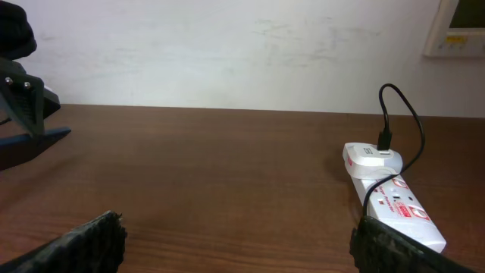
Exercise: find the lateral displacement from the fingertips to the white plug block at <367, 156>. (Unit: cm) Tell me briefly. That's 17.4cm right.
Along the direction of approach, how far does the socket at <394, 205> lie ahead of the tips, in cm? Tell me briefly. 16.7cm ahead.
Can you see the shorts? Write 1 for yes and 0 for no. 0
